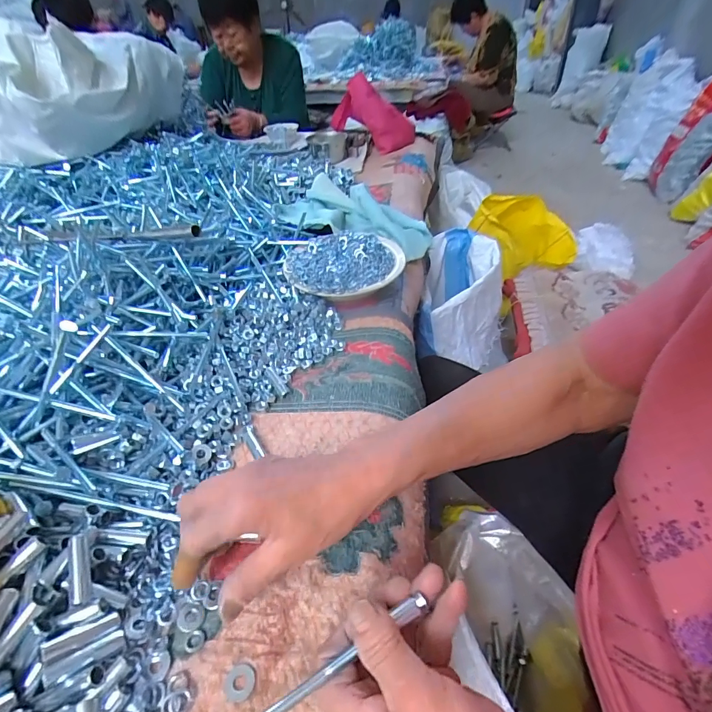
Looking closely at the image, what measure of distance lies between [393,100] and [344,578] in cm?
242.5

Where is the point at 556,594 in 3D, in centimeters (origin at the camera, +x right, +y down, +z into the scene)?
(26.0, 30.9, 52.0)

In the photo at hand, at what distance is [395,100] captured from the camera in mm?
2174

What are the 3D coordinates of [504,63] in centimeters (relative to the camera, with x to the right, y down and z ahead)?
(79.5, -156.8, 215.3)

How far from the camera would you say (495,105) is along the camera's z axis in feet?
7.565

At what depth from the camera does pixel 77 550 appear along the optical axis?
274 mm

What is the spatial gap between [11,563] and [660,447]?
16.91 inches

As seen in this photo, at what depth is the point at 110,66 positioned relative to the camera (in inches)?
28.47

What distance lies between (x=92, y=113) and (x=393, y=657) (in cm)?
91.5

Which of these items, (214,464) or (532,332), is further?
(532,332)

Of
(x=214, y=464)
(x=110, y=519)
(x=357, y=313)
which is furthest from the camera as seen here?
(x=357, y=313)

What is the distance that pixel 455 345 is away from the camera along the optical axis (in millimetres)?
734

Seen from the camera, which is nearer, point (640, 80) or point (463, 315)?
point (463, 315)

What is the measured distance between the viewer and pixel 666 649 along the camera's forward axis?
0.250 metres

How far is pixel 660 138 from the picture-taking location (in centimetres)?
168.9

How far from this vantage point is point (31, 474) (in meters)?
0.318

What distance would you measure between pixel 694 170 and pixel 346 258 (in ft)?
6.070

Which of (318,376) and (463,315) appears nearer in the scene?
(318,376)

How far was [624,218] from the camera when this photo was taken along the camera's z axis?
5.783 ft

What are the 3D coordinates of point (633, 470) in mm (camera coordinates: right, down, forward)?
(187, 77, 271)

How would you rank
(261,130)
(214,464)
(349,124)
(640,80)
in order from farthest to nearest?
(640,80) > (261,130) > (349,124) > (214,464)

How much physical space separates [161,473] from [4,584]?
11.7 centimetres

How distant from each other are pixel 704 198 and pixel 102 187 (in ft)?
6.465
